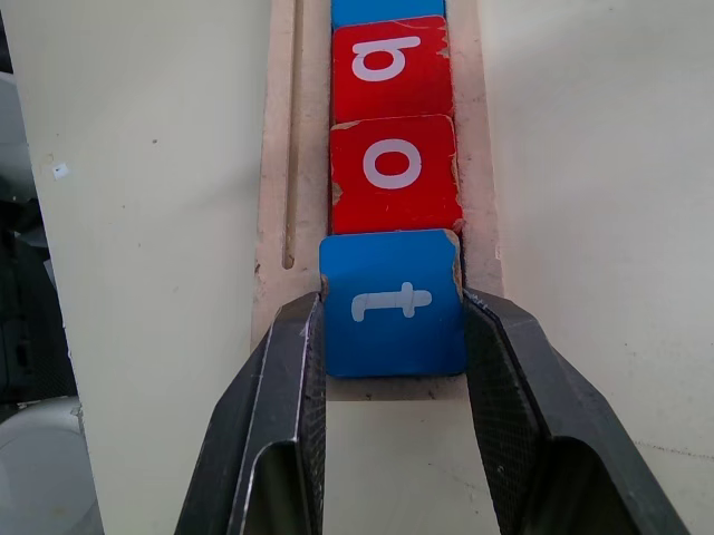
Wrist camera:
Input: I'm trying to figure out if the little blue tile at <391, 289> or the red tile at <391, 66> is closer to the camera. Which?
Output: The little blue tile
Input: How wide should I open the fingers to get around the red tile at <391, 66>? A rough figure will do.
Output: 3 cm
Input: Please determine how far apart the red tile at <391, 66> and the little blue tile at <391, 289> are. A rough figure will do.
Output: 6 cm
